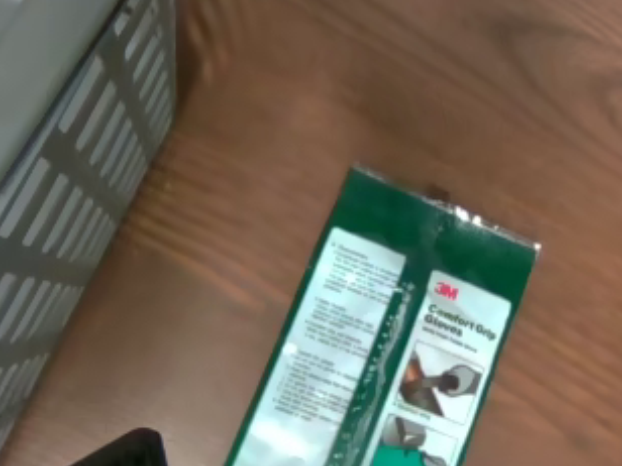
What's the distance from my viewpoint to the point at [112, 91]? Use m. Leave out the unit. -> 0.252
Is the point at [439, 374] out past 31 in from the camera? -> No.
